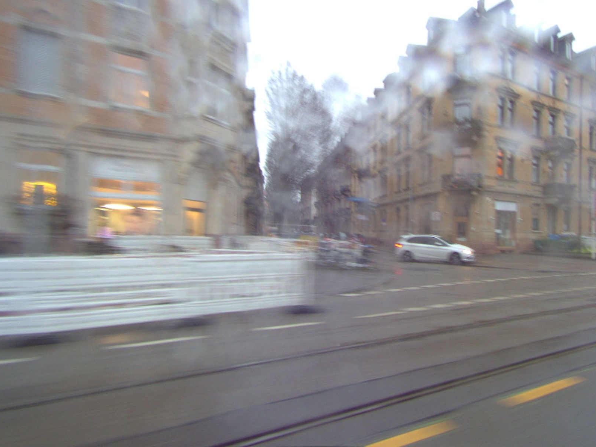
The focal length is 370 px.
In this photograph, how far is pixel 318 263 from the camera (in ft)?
55.7

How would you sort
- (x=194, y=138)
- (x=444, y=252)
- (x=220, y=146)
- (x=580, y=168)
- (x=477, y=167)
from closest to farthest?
(x=194, y=138), (x=220, y=146), (x=444, y=252), (x=477, y=167), (x=580, y=168)

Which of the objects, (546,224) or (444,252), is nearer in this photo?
(444,252)

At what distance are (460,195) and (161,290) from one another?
2328 cm

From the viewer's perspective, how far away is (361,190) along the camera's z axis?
48667 mm

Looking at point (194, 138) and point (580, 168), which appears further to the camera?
point (580, 168)

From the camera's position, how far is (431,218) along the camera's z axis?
24763mm

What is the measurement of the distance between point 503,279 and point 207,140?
500 inches

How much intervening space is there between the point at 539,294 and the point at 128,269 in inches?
367

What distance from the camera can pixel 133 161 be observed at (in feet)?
50.3

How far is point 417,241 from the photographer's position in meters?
20.7

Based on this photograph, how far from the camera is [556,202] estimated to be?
29244mm

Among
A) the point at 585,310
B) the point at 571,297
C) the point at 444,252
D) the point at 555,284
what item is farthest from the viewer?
the point at 444,252

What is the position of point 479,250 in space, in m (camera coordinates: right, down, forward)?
(12.63, 1.81, 24.71)

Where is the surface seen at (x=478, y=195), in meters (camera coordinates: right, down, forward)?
(12.66, -1.87, 24.89)

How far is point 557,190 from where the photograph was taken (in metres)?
27.9

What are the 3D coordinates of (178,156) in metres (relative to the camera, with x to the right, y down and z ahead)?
(-5.02, -2.73, 15.93)

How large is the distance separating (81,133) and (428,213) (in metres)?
20.1

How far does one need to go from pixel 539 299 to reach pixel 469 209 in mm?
18291

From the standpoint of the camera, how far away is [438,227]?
2613cm

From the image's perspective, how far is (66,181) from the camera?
1433 centimetres

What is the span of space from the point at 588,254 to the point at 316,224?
18560 mm

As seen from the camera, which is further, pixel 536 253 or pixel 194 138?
pixel 536 253
